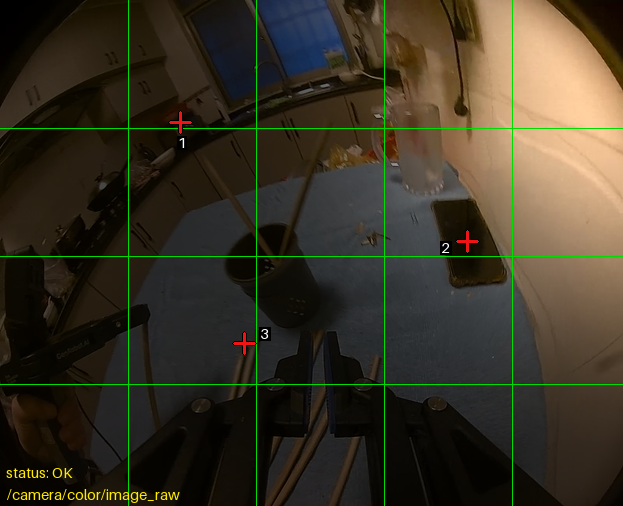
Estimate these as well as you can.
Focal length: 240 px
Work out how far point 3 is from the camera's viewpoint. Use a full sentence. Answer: From where the picture was taken, point 3 is about 28.7 centimeters away.
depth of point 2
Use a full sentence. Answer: The distance between the lens and point 2 is 26.8 centimeters.
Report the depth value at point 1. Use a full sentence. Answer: The depth of point 1 is 116.1 centimeters.
